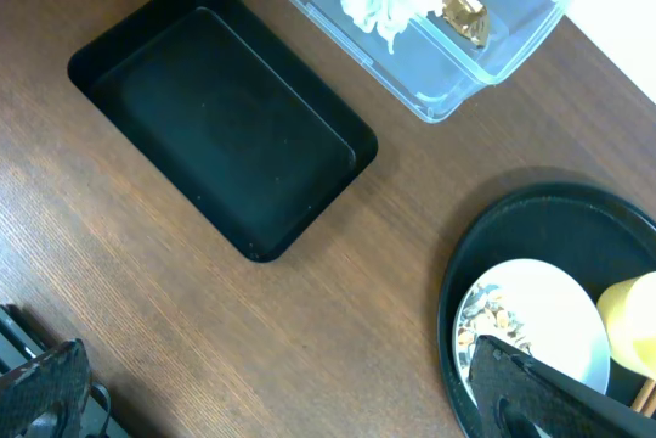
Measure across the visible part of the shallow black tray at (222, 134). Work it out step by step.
Real span: about 19.2 cm
Edges: (160, 171), (286, 45)
Span in pixels = sqrt((286 - 160)^2 + (171 - 45)^2) = 178 px
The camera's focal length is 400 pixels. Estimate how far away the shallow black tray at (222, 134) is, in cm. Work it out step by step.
Depth = focal length * real span / span in pixels = 400 * 19.2 / 178 = 43.1 cm
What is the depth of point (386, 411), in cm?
39.2
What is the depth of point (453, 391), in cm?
39.3
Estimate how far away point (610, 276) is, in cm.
47.1
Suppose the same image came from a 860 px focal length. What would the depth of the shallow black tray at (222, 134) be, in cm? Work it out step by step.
Depth = focal length * real span / span in pixels = 860 * 19.2 / 178 = 92.8 cm
